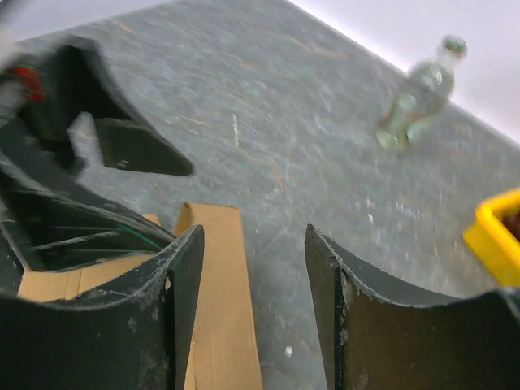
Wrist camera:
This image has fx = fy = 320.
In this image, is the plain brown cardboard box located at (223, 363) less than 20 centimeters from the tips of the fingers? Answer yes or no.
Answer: Yes.
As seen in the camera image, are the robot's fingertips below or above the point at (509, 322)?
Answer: Above.
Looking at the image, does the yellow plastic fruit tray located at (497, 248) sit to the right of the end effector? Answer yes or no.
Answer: Yes.
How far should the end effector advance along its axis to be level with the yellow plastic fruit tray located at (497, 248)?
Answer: 104 millimeters.
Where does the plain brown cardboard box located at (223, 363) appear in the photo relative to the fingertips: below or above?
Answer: Below.
